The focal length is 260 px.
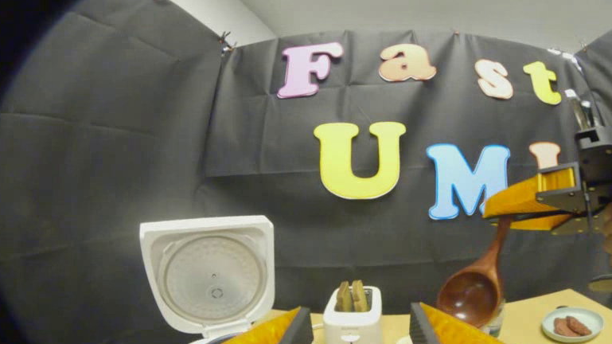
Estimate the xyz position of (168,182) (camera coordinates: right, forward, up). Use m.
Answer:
(-0.564, 0.923, -0.032)

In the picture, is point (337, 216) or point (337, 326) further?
point (337, 216)

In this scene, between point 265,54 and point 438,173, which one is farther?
point 265,54

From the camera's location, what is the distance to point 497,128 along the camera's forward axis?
31.81 inches

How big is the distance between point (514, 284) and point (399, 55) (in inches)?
47.90

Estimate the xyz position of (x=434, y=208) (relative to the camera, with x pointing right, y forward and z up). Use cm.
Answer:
(46.7, 82.9, -14.5)

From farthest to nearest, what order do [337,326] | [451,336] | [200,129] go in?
[200,129] > [337,326] > [451,336]

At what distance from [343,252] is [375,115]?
61.9 centimetres

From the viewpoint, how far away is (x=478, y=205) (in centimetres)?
78.0

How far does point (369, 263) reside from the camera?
86.9 centimetres

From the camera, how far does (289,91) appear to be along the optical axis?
1.077 m

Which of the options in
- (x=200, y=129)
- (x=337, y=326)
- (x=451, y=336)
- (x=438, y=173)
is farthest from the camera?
(x=200, y=129)

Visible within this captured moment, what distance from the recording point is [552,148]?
0.701 metres

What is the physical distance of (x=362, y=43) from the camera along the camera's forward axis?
3.433 ft

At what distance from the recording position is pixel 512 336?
1.222 feet

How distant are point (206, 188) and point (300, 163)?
17.50 inches

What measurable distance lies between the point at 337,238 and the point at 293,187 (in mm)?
277

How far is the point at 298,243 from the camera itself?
94.4cm

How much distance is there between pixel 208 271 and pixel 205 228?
10.3cm

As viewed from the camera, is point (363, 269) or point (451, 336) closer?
point (451, 336)

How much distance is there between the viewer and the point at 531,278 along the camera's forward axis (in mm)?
600

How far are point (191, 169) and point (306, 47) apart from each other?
817 mm

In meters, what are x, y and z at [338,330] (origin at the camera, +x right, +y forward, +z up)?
(0.055, 0.463, -0.402)
